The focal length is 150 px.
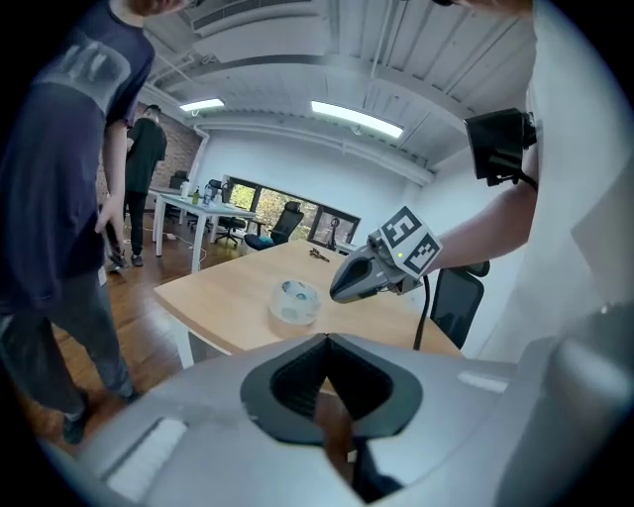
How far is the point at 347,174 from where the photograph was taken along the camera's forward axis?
285.1cm

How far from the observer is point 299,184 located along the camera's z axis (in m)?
3.047

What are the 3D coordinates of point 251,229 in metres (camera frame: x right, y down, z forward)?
(-1.498, -0.552, 3.043)

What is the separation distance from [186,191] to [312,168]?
238.5 centimetres

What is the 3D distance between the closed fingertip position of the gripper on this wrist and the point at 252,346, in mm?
189

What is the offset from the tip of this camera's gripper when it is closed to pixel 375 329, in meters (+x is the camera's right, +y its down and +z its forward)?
(0.149, 0.159, 0.275)

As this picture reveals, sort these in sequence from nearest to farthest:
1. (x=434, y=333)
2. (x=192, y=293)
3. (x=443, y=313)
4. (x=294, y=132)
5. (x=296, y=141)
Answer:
1. (x=192, y=293)
2. (x=434, y=333)
3. (x=443, y=313)
4. (x=294, y=132)
5. (x=296, y=141)

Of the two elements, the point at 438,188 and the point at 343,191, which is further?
the point at 343,191

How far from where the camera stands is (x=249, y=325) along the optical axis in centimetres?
25.6

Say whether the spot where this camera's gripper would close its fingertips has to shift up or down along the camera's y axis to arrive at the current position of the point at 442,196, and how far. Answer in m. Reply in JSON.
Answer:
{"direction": "up", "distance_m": 0.900}

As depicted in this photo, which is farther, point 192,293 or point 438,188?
point 438,188

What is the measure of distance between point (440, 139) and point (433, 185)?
0.779m

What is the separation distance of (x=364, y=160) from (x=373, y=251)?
3.232 m

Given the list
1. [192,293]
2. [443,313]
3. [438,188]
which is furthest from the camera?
[438,188]

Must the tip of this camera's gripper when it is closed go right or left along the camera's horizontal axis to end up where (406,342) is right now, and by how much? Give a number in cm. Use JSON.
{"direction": "right", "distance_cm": 23.8}

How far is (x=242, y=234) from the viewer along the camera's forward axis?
3.032 meters

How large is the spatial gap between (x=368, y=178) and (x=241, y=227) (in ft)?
9.152

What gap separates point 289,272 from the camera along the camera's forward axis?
1.834 feet

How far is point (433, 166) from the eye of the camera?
195.1 cm

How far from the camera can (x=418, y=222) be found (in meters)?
0.175

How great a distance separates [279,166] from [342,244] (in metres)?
2.262

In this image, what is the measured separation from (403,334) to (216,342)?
481 mm

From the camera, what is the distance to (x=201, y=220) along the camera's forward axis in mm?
1229

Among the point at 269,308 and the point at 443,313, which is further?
the point at 443,313

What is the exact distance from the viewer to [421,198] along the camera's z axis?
2.323 metres

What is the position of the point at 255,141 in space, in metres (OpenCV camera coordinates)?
(-1.552, -2.708, 2.887)

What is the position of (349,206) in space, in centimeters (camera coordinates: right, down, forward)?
(60.2, -101.2, 301.5)
